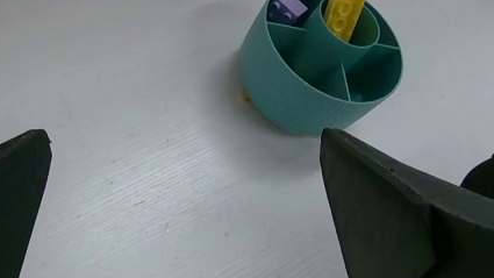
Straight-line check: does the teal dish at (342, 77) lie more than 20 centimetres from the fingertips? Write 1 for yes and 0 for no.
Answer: 1
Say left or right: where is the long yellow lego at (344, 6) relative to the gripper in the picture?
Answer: right
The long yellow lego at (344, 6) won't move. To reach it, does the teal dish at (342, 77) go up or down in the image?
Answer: up
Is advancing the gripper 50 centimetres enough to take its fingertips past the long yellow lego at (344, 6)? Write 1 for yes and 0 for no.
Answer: 1
